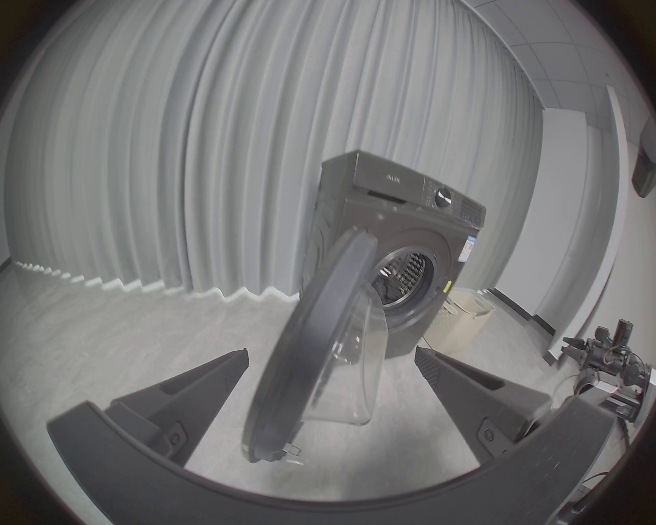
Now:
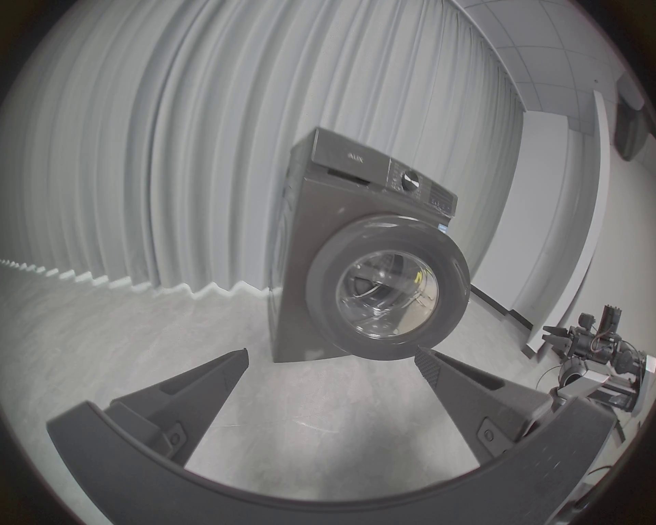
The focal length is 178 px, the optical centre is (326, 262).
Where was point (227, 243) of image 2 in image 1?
[259, 251]
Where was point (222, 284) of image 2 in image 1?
[253, 290]
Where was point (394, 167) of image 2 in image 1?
[428, 185]
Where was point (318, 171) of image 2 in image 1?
[358, 192]
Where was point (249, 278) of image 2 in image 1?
[278, 283]
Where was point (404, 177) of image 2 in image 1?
[437, 195]
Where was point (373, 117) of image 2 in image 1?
[399, 125]
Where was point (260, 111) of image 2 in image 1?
[288, 123]
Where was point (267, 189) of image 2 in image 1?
[297, 199]
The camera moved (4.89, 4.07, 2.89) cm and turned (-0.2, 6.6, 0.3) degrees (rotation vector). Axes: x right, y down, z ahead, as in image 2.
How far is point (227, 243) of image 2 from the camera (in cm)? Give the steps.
Match in image 1: (259, 251)
Lens distortion: too large to triangulate
Depth: about 86.6 cm
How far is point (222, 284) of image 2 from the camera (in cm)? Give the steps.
Match in image 1: (253, 290)
Lens distortion: too large to triangulate
Depth: about 97.2 cm
